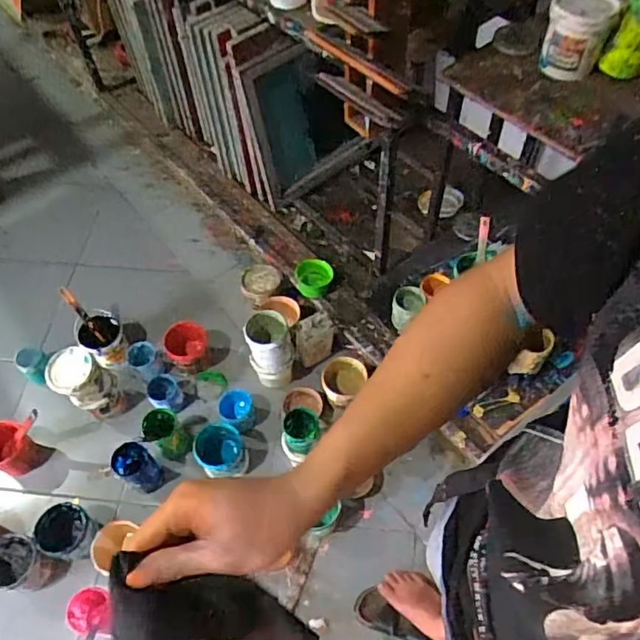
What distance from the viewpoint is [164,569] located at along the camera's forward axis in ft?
1.167

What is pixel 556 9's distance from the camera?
1.074 meters

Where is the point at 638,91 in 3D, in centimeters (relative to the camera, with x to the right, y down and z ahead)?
(65.4, -46.5, 116.8)

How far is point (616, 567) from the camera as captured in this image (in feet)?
0.900

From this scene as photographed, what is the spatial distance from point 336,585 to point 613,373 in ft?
3.999

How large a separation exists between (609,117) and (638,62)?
0.108 metres

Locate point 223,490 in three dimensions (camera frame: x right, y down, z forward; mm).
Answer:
(-67, 120, 379)

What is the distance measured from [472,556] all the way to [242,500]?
22.3 cm

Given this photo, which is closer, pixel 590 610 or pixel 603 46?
pixel 590 610

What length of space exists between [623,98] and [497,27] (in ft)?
0.993

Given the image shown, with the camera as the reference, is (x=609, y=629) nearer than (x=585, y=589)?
Yes

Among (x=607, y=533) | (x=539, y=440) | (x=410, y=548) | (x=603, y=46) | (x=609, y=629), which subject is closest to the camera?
(x=609, y=629)

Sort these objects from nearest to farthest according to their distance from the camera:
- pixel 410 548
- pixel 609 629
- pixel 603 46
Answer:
pixel 609 629 → pixel 603 46 → pixel 410 548

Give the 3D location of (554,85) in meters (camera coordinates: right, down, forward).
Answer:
(0.470, -0.465, 1.141)

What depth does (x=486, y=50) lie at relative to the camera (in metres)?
1.198

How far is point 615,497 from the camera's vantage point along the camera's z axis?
0.276 meters

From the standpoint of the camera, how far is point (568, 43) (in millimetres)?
1086

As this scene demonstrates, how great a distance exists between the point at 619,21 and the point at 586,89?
123mm

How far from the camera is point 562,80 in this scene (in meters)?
1.148

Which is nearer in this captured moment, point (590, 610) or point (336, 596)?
point (590, 610)

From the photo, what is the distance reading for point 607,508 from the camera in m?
0.284

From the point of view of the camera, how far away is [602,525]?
0.290 meters

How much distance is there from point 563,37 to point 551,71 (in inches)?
2.65
